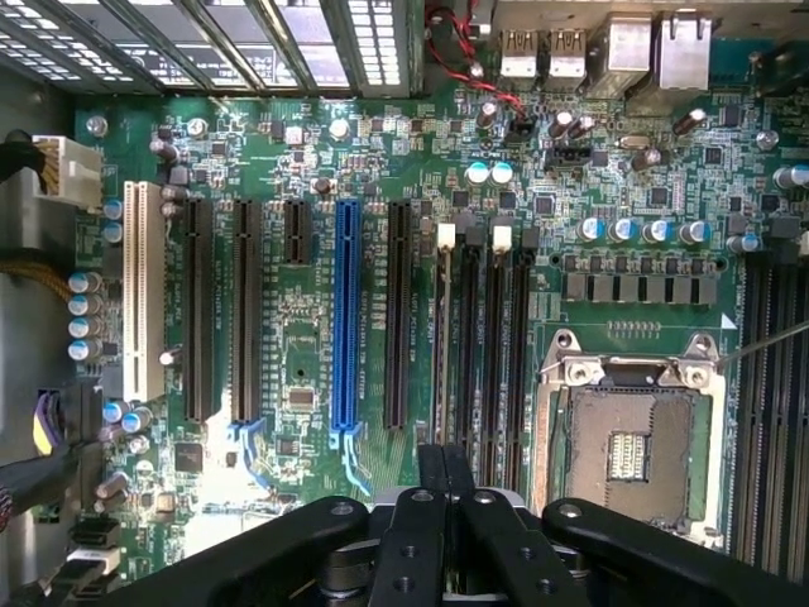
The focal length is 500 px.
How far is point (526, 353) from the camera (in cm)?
20.1
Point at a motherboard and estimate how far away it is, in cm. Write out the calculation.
Pixel: (346, 283)
Opposite edges: (85, 327), (744, 294)
Apparent size = √((744 - 85)² + (327 - 294)²) = 660 px
Actual size ≈ 26.7 cm
Distance = focal length · actual size / apparent size = 500 · 26.7 / 660 = 20.2 cm
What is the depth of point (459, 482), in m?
0.12
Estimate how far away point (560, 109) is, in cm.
19.7
